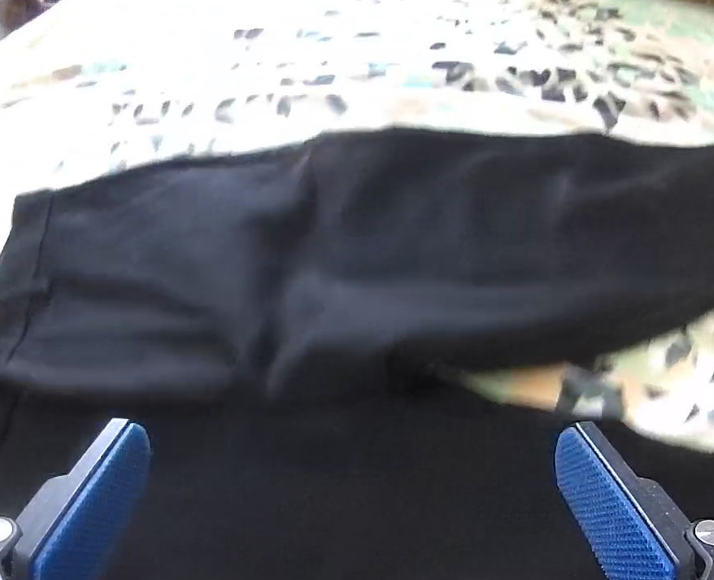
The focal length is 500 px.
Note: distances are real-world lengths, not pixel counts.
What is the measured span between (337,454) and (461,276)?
0.412 ft

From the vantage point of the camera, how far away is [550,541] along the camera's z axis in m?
0.172

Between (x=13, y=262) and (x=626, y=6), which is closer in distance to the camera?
(x=13, y=262)

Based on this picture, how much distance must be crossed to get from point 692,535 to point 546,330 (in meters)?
0.183

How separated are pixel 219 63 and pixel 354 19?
18.3 centimetres

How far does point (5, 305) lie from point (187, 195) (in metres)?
0.139

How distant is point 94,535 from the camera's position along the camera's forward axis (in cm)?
7.7

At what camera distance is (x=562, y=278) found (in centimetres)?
27.2

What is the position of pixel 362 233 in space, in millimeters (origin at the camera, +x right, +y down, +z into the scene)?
(3, -33, 294)

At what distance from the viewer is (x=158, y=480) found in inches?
7.28

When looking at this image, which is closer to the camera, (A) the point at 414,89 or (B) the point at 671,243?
(B) the point at 671,243

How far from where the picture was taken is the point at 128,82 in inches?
17.88

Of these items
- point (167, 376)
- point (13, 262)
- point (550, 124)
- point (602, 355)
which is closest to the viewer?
point (167, 376)

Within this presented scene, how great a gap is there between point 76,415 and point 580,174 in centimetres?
35.9

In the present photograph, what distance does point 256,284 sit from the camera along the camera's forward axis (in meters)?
0.252

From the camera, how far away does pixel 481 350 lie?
0.228m

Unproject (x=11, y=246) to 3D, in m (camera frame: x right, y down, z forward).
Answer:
(-0.238, -0.030, 0.287)

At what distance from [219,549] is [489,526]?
10.5 centimetres

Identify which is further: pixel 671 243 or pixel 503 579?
pixel 671 243

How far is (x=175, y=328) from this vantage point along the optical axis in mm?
230

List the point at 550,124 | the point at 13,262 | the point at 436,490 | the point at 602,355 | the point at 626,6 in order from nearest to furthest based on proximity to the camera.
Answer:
the point at 436,490 → the point at 602,355 → the point at 13,262 → the point at 550,124 → the point at 626,6

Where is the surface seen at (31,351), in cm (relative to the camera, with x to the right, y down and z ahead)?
(-17.2, 3.3, 22.4)

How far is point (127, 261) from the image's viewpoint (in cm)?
26.8
